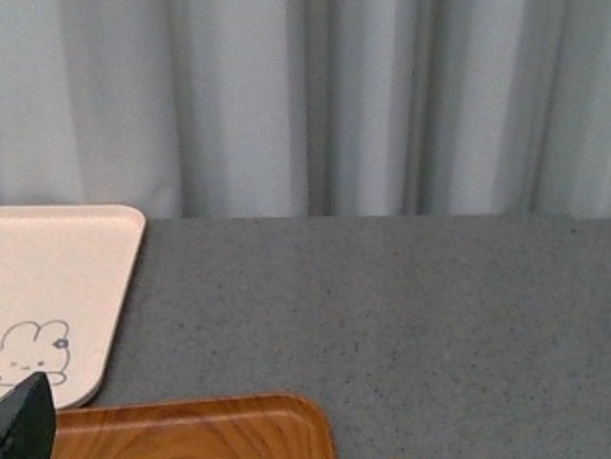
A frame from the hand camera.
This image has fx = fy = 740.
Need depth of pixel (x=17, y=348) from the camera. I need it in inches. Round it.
21 in.

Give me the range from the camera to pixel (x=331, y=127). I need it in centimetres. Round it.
70 cm.

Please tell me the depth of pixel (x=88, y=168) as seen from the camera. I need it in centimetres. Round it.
67 cm.

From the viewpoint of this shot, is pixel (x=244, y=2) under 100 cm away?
Yes.

